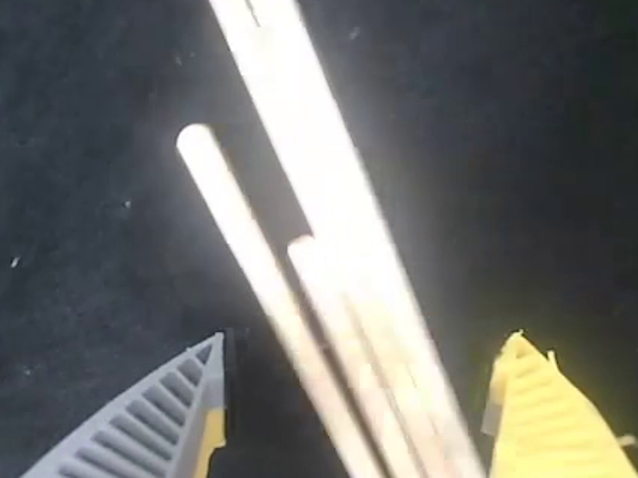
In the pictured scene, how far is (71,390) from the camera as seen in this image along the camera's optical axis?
130 millimetres

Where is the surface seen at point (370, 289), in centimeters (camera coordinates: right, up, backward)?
(1.0, -1.0, -13.3)

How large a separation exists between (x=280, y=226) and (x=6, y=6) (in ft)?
0.188

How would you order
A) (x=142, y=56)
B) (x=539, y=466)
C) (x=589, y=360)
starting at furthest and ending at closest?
(x=589, y=360) > (x=142, y=56) > (x=539, y=466)

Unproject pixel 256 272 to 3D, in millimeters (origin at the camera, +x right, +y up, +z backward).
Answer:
(-12, -6, -129)

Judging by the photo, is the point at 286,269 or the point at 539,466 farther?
the point at 286,269

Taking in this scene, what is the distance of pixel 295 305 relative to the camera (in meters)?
0.132

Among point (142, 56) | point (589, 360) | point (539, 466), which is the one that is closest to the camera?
point (539, 466)

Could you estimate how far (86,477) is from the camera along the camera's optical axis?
0.294 feet

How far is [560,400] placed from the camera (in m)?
0.109

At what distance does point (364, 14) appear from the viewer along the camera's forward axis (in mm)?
117

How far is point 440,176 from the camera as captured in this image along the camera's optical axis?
0.423ft

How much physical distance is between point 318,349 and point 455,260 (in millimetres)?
32

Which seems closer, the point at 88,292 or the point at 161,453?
the point at 161,453

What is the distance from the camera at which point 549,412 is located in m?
0.106

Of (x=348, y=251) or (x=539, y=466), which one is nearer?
(x=539, y=466)

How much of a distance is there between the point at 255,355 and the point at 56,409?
4.0 cm

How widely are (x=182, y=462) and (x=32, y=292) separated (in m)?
0.047

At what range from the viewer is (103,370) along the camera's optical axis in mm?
130

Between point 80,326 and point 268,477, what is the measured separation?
0.051m

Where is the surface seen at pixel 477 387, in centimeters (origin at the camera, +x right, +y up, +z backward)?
(3.3, -3.1, -14.4)

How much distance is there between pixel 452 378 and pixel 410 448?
1.7 centimetres

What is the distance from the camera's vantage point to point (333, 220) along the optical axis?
0.420ft
